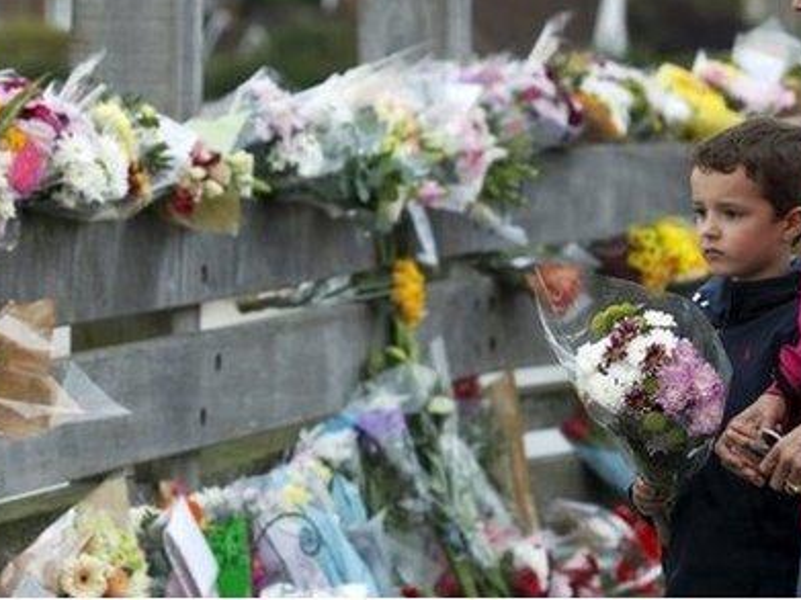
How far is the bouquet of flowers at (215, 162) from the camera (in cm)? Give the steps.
Edge pixels: (229, 106), (228, 234)
Real size ≈ 29.0 cm
Size in pixels = sqrt((229 - 228)^2 + (234 - 106)^2) = 128 px
Focal length ≈ 5150 px
Distance from the camera = focal length * real size / size in pixels = 5150 * 29.0 / 128 = 1166.8 cm
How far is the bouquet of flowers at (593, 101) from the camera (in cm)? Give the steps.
Edge pixels: (558, 87), (644, 87)
Real size ≈ 26.4 cm
Size in pixels = 644 - 558 = 86 px
Distance from the camera = focal length * real size / size in pixels = 5150 * 26.4 / 86 = 1580.9 cm
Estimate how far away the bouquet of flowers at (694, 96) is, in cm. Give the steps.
Edge pixels: (668, 63), (706, 138)
Real size ≈ 27.4 cm
Size in pixels = sqrt((706 - 668)^2 + (138 - 63)^2) = 84 px
Distance from the camera = focal length * real size / size in pixels = 5150 * 27.4 / 84 = 1679.9 cm
